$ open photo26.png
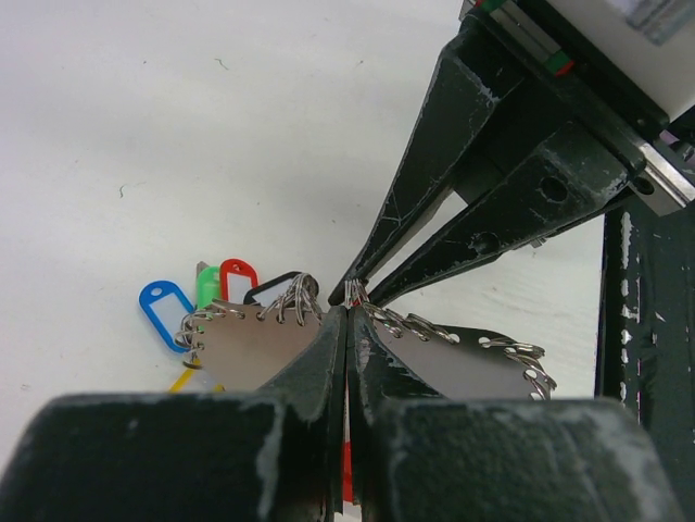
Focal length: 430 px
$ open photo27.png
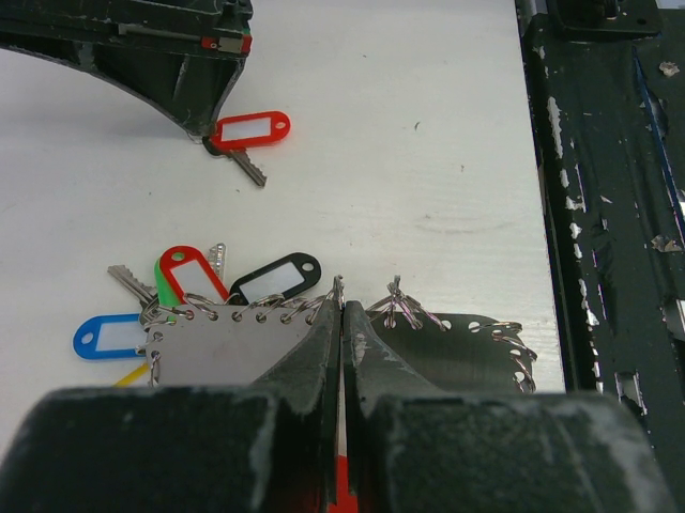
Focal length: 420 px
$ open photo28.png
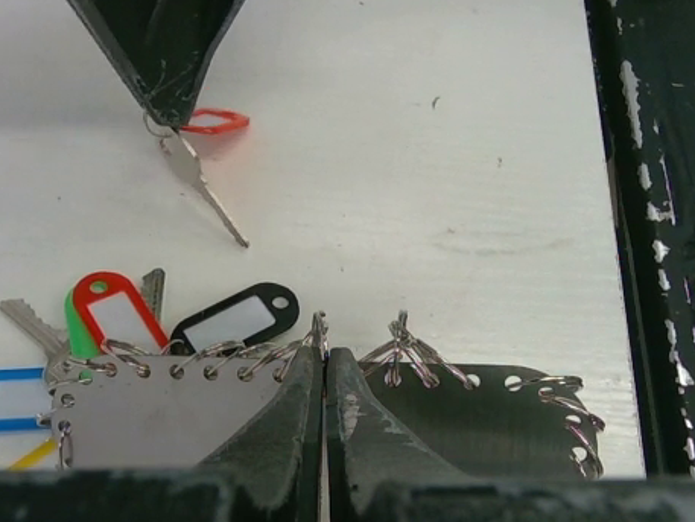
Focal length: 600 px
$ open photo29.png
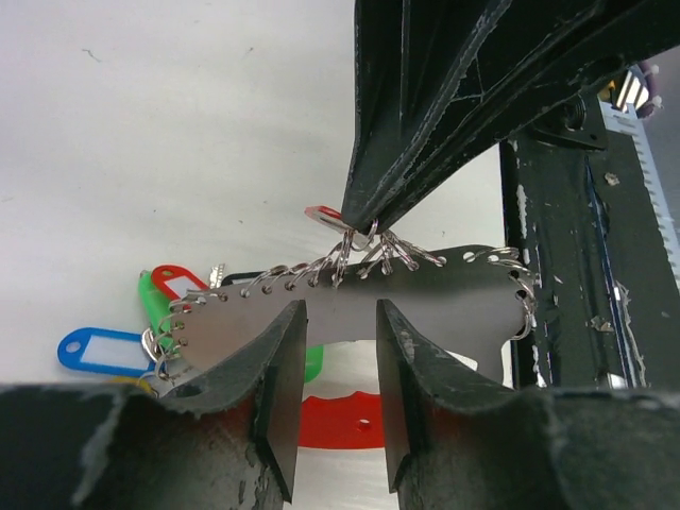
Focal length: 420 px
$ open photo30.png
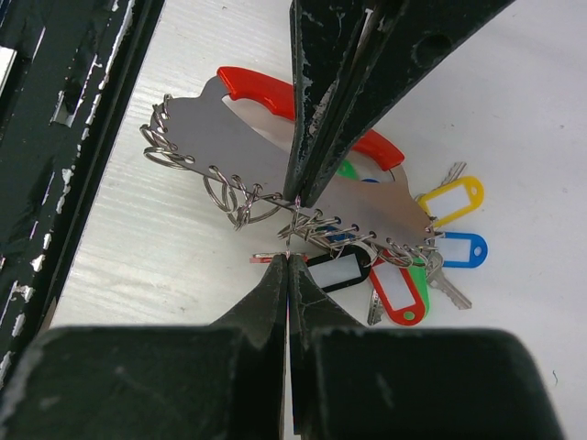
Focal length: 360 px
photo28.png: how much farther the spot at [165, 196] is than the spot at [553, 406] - 0.10 m
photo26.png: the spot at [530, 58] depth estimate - 0.11 m
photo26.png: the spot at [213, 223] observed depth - 0.26 m
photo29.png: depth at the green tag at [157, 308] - 0.21 m
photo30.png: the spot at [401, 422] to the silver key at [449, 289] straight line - 0.22 m
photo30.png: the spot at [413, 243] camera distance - 0.18 m
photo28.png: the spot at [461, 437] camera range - 0.14 m
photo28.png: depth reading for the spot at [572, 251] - 0.23 m
